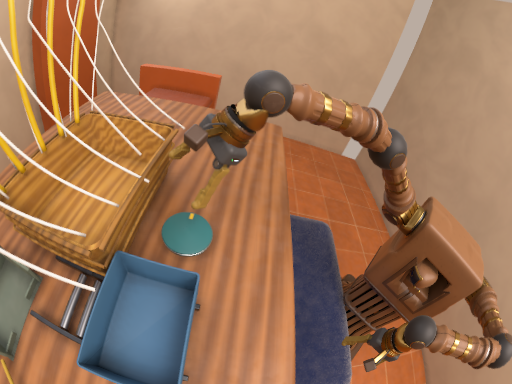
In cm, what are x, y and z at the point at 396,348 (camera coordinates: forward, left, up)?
(30.6, -29.5, -32.9)

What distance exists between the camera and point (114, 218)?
324 millimetres

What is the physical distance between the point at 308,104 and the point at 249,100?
0.084 metres

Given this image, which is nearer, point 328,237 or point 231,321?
point 231,321

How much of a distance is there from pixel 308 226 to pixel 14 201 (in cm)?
120.0

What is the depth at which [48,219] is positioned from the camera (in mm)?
389

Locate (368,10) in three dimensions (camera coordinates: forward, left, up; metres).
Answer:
(1.530, -1.203, 1.941)

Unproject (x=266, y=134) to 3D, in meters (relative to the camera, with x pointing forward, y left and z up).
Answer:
(1.034, -0.051, 0.280)

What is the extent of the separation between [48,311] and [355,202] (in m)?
2.369

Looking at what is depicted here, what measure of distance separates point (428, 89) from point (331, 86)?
1113mm

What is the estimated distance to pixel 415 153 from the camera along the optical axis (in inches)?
67.25

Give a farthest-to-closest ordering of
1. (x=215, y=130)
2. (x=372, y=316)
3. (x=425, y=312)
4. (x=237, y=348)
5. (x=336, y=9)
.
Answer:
1. (x=336, y=9)
2. (x=372, y=316)
3. (x=425, y=312)
4. (x=237, y=348)
5. (x=215, y=130)

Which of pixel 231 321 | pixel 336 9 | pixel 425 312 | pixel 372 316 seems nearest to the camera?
pixel 231 321

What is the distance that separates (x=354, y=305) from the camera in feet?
2.588

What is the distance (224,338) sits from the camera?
0.369 meters

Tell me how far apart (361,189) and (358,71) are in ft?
4.537

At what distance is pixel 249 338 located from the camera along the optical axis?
38.2 centimetres

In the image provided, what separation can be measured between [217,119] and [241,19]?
2231 mm

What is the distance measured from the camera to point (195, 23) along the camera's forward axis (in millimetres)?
1786

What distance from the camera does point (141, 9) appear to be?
5.257 ft

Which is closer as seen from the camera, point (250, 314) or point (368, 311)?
point (250, 314)

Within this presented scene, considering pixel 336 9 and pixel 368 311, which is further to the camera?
pixel 336 9

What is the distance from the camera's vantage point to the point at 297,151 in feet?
8.270
